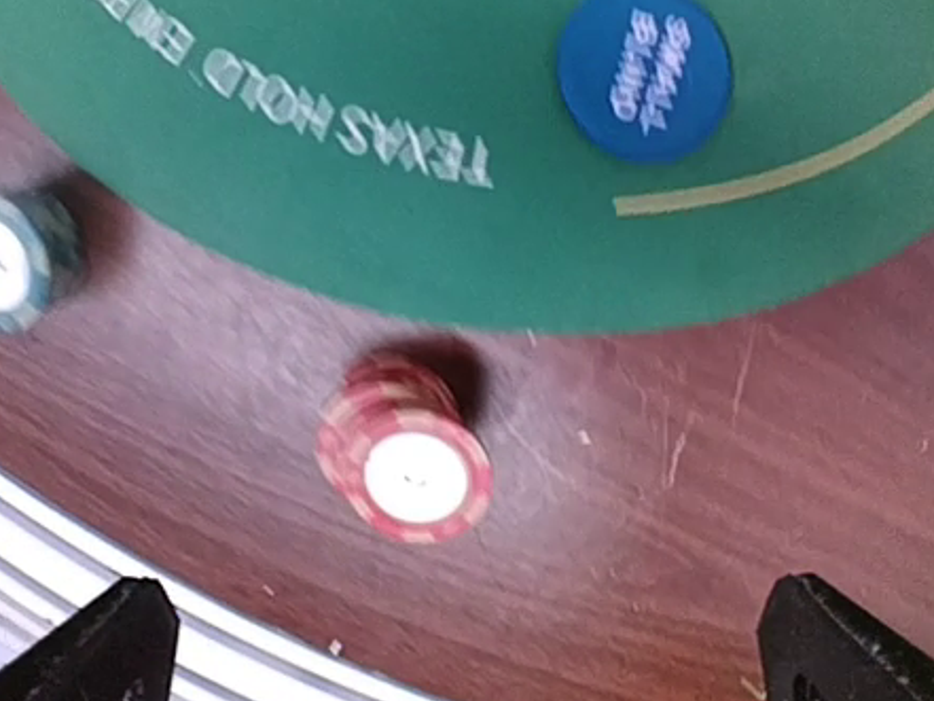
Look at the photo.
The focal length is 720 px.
Needed: the hand-frame displacement taking the fingertips to the blue button. Reply in plain English. To get to the blue button: 49 mm to the right, 55 mm up and 128 mm forward.
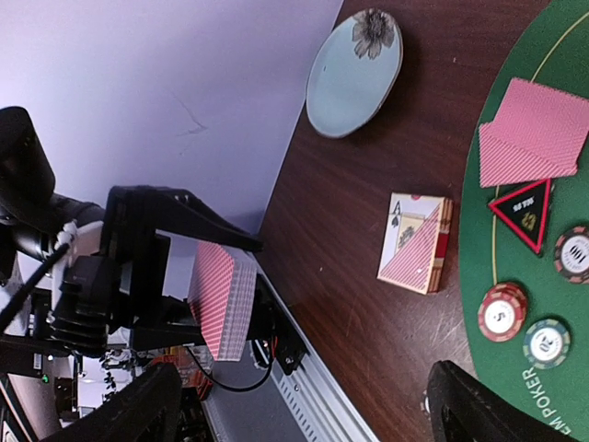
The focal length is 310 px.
Needed: the hand-frame displacement taking the fingertips to the black red-edged triangular marker. Reply in plain English. To get to the black red-edged triangular marker: 175 mm to the right, 12 mm up and 128 mm forward.
